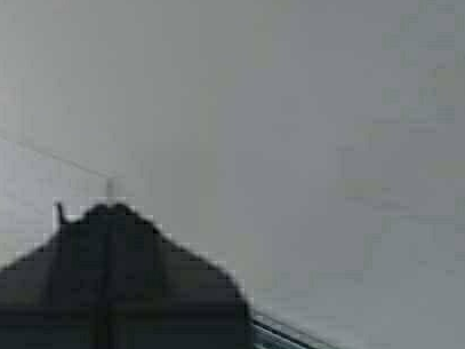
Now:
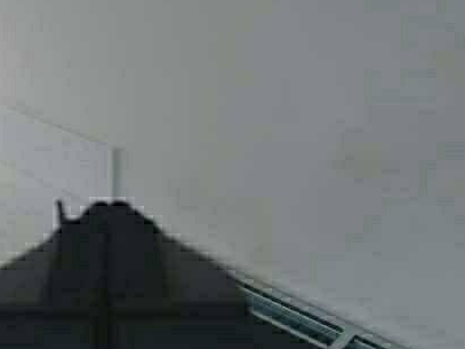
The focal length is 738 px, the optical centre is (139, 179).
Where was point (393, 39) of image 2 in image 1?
[380, 76]
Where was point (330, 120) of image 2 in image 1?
[321, 153]
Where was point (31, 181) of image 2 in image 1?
[28, 210]
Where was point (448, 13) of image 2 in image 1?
[432, 52]
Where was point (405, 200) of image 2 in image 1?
[393, 231]
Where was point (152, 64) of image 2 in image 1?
[147, 97]
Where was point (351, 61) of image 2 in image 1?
[340, 96]
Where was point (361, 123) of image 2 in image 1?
[350, 156]
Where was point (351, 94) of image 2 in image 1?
[340, 128]
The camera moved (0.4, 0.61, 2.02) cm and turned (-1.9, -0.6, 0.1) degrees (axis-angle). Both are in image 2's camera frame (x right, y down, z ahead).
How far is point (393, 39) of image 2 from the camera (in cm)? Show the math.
In image 1: (380, 76)
Lens distortion: small
With the camera's turn undone = (380, 76) rotated by (1.9, 0.6, -0.1) degrees = (390, 50)
Parallax in y = 50 - 39 = 11 px
Pixels from centre = 50 - 179 = -129 px
Depth = (focal length * move down - pixels from centre * move ahead) / parallax = (738 * 0.61 - (-129) * 2.02) / 11 = (450.18 - (-260.58)) / 11 = 710.76 / 11 = 64.6 cm
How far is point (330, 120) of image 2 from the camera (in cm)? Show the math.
In image 1: (321, 153)
Lens distortion: small
With the camera's turn undone = (321, 153) rotated by (1.9, 0.6, -0.1) degrees = (329, 128)
Parallax in y = 128 - 120 = 8 px, too small to triangulate
Estimated depth: about 71.6 cm
